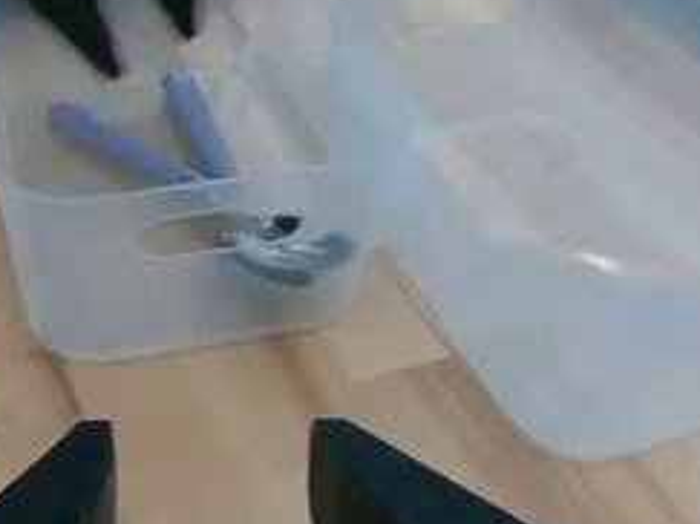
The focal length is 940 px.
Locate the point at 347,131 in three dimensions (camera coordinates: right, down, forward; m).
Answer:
(-0.003, -0.057, 0.418)

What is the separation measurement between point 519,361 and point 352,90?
5.31 inches

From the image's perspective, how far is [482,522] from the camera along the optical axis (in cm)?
8.1

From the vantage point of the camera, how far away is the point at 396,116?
1.135ft

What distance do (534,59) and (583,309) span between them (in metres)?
0.262

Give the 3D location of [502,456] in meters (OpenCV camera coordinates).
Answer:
(0.049, 0.065, 0.329)

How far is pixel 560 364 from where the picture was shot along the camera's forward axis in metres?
0.311

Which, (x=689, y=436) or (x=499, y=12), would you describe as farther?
(x=499, y=12)

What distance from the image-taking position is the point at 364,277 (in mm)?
381

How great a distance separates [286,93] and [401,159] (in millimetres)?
156

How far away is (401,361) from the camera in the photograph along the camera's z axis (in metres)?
0.353

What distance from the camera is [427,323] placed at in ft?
1.215

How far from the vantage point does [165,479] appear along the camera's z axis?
0.971 feet

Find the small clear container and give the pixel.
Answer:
(90, 246)

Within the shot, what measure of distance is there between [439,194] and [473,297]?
0.038m

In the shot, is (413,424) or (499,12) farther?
(499,12)

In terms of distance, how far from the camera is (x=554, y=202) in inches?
17.16

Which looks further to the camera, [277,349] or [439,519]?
[277,349]
